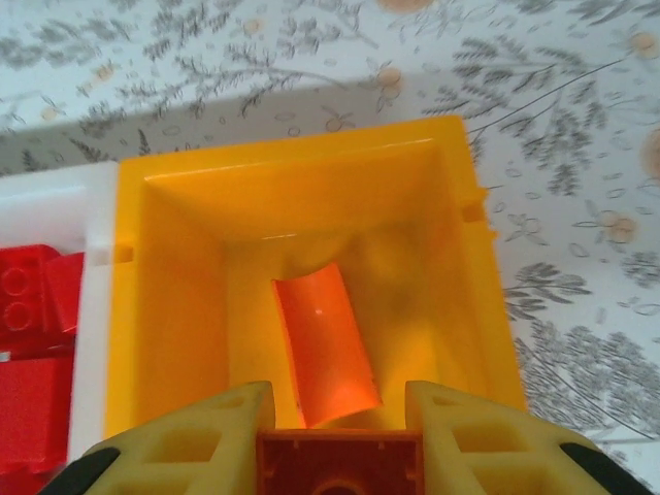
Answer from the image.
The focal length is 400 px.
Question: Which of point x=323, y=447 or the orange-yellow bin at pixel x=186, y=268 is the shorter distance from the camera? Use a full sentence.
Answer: Point x=323, y=447 and the orange-yellow bin at pixel x=186, y=268 differ in depth, and the closer of them is point x=323, y=447.

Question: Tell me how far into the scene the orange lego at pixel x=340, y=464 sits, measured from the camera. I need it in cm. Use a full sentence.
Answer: The camera is separated from the orange lego at pixel x=340, y=464 by 7.3 cm.

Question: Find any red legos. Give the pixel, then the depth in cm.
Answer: x=31, y=340, 18.1 cm

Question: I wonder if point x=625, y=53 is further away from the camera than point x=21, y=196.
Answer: yep

